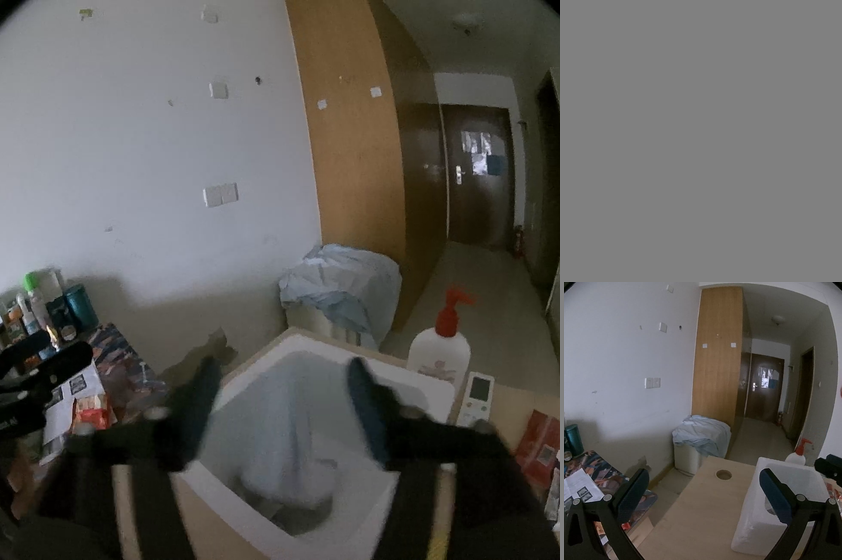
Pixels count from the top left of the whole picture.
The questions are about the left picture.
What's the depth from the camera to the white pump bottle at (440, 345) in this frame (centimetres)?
24.8
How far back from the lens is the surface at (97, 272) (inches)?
30.6
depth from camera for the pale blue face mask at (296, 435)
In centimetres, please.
25.9
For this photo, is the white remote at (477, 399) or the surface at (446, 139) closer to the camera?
white remote at (477, 399)
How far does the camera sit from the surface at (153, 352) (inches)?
38.7
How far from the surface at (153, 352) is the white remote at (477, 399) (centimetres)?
109.0
